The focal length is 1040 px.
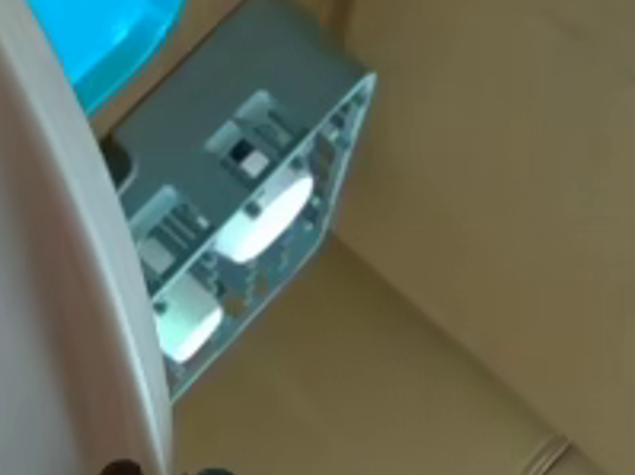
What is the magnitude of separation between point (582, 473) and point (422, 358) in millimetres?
208

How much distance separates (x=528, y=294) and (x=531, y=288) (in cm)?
1.9

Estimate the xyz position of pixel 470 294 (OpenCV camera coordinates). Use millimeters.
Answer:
(152, 56, 1104)

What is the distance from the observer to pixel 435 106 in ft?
2.838

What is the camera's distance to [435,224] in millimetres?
1040

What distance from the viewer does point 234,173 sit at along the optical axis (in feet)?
2.327

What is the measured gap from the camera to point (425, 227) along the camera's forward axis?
1065 millimetres

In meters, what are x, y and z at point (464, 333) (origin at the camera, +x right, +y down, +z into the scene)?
(0.157, 0.103, 1.195)

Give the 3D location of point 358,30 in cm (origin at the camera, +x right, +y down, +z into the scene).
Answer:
(3.2, -17.2, 85.8)

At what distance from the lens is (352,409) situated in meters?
1.222

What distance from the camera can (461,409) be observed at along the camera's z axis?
1.227 meters

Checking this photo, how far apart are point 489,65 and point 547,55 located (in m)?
0.063

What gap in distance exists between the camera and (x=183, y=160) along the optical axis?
0.706 m

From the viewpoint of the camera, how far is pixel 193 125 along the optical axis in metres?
0.712

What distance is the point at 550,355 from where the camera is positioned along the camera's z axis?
42.39 inches
